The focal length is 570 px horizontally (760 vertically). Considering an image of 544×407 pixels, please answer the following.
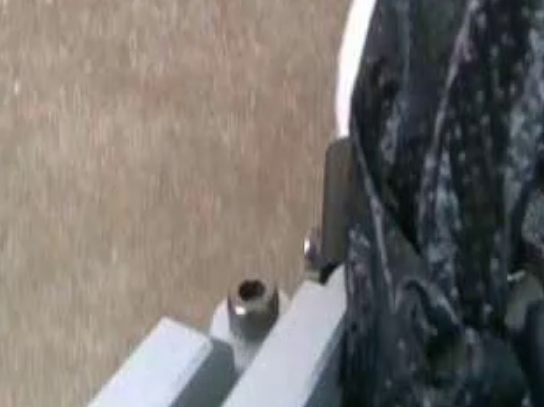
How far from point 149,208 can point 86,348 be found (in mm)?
75

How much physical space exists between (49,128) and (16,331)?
9.8 cm

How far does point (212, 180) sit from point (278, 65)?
89 mm

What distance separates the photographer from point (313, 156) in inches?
17.01

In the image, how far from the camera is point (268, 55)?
0.441 meters

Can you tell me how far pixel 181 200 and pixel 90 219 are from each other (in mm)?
58

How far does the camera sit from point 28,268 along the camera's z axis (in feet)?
1.230

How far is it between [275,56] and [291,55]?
13 millimetres

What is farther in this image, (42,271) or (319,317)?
(42,271)

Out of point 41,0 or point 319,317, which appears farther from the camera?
point 41,0

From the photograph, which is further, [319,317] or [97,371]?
[97,371]

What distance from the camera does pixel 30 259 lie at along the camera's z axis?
376mm

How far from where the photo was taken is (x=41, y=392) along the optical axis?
361 mm

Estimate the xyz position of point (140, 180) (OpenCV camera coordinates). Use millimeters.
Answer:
(-87, -13, 400)

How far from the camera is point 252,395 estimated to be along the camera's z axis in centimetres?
7.6

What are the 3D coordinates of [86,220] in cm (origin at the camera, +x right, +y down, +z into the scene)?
(-11.7, 0.7, 38.7)

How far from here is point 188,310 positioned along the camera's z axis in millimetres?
388

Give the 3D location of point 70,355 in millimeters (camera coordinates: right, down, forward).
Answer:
(-119, 67, 369)

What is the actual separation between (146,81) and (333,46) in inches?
5.84

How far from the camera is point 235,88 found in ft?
1.410

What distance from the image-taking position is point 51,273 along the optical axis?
1.235 ft
